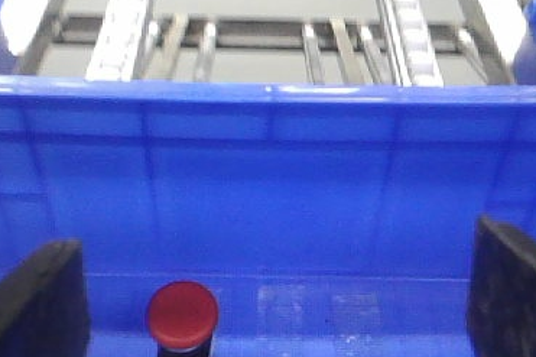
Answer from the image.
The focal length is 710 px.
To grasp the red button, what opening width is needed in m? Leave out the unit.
0.037
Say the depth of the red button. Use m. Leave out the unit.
0.377
